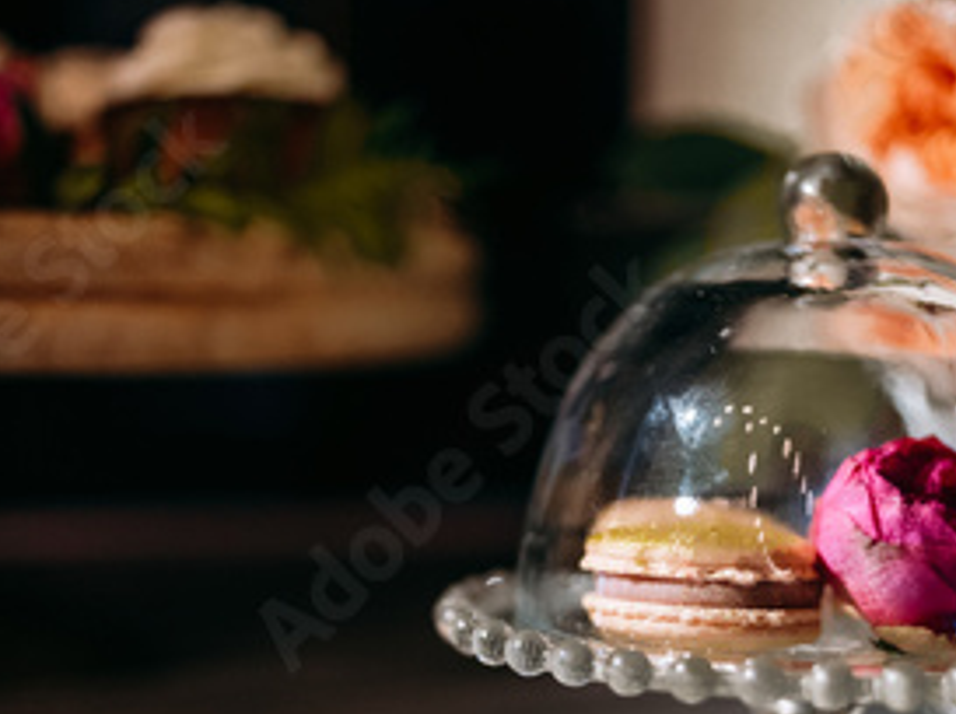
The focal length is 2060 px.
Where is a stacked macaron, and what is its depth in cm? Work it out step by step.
Pixel: (702, 575)
Opposite edges: (583, 561), (821, 593)
Span in the image = √((821 − 583)² + (593 − 561)²) = 240 px
True span ≈ 4.4 cm
Distance from the camera = focal length × true span / span in the image = 2060 × 4.4 / 240 = 37.8 cm
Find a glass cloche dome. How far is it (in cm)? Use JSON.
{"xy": [828, 456], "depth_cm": 40.9}
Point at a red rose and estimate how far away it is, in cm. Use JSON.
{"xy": [954, 544], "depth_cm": 36.4}
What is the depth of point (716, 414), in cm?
41.0
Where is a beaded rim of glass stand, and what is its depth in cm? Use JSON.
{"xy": [821, 670], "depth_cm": 34.8}
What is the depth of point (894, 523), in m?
0.367
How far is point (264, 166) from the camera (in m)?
0.561
